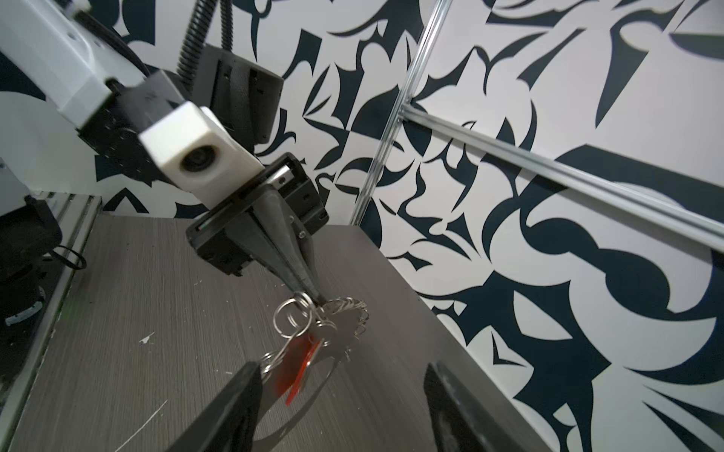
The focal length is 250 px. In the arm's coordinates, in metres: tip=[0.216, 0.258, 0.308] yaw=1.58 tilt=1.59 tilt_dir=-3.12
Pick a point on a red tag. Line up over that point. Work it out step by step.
Red tag: pixel (298, 364)
Spot straight below the gripper: below the picture
Gap right in the picture ~ -0.009 m
Gap up in the picture ~ 0.042 m
Picture right, in the arm's axes = (cos(yaw), sin(yaw)) = (cos(1.58), sin(1.58)) = (-0.009, 1.000)
Picture up, in the arm's axes = (-sin(yaw), cos(yaw)) = (-1.000, -0.009)
Move = gap right * picture right + gap up * picture up = -0.009 * (-0.009, 1.000) + 0.042 * (-1.000, -0.009) = (-0.042, -0.009) m
Goal = tip + move = (0.216, 0.258) + (-0.042, -0.009) = (0.174, 0.249) m
Length of the move = sqrt((-0.042)**2 + (-0.009)**2) = 0.043 m
Lined up already (within 0.02 m)? 0.043 >= 0.02, so no
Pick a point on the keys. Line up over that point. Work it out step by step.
Keys: pixel (347, 311)
Spot straight below the gripper: below the picture
Gap right in the picture ~ 0.014 m
Gap up in the picture ~ 0.064 m
Picture right, in the arm's axes = (cos(yaw), sin(yaw)) = (cos(1.58), sin(1.58)) = (-0.009, 1.000)
Picture up, in the arm's axes = (-sin(yaw), cos(yaw)) = (-1.000, -0.009)
Move = gap right * picture right + gap up * picture up = 0.014 * (-0.009, 1.000) + 0.064 * (-1.000, -0.009) = (-0.064, 0.013) m
Goal = tip + move = (0.216, 0.258) + (-0.064, 0.013) = (0.152, 0.271) m
Length of the move = sqrt((-0.064)**2 + 0.013**2) = 0.065 m
Lined up already (within 0.02 m)? 0.065 >= 0.02, so no
